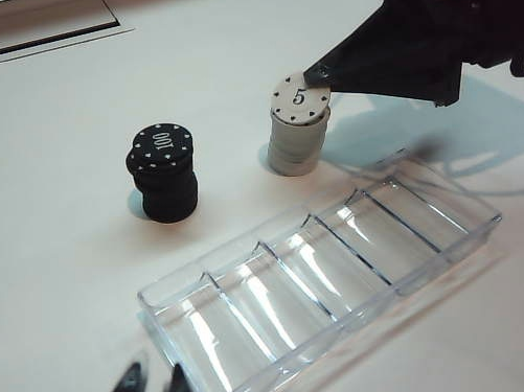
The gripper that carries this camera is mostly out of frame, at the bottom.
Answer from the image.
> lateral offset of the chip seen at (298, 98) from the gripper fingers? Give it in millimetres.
right by 72
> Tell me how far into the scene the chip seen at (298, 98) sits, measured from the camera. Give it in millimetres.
317
